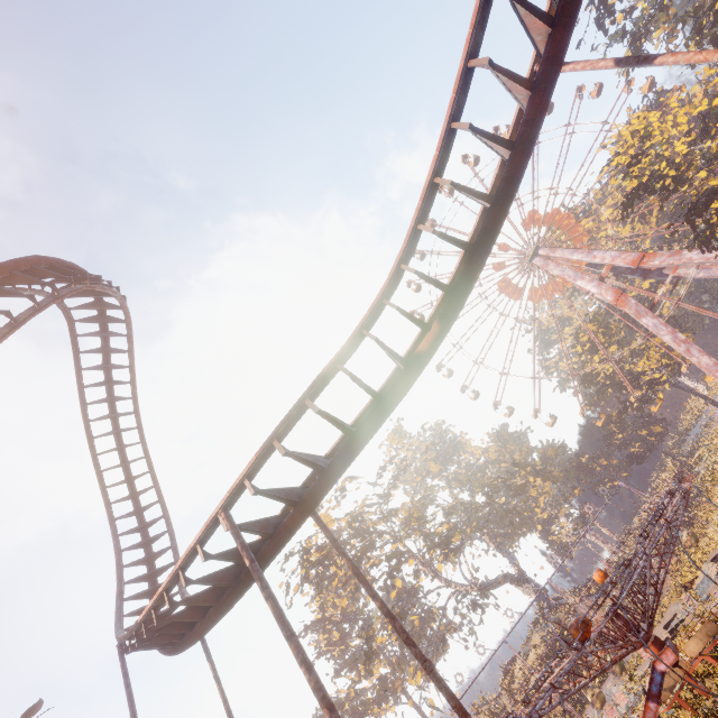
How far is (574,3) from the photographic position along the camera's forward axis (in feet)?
18.4

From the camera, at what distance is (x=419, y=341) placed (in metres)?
8.66

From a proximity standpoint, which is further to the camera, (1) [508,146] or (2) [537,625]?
(2) [537,625]

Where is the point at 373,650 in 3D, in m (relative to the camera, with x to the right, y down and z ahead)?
(1.29, 26.79, 33.03)

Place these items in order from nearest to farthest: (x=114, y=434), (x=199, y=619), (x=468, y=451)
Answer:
(x=199, y=619) → (x=114, y=434) → (x=468, y=451)

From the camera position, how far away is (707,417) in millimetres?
54812

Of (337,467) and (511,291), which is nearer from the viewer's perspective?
(337,467)

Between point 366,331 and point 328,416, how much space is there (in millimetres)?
1776

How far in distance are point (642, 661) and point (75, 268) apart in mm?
35885

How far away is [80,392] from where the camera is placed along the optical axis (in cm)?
1670

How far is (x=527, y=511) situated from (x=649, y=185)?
50.0m

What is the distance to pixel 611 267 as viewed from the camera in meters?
44.6

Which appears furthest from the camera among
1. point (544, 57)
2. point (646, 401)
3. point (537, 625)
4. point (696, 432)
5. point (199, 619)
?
point (696, 432)

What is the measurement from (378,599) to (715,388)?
8237cm

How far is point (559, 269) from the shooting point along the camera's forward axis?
4450 centimetres

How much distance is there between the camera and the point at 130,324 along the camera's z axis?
16.3 m

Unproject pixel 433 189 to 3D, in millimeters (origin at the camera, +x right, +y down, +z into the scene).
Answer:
(1339, -3051, 6445)

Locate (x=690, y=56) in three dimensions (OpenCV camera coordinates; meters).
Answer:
(5.01, -4.57, 5.43)

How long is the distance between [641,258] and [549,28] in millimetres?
42367

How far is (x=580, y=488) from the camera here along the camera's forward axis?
71.9 m

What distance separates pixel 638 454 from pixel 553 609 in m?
29.8

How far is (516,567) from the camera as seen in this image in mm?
43812

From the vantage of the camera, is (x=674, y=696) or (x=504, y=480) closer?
(x=674, y=696)
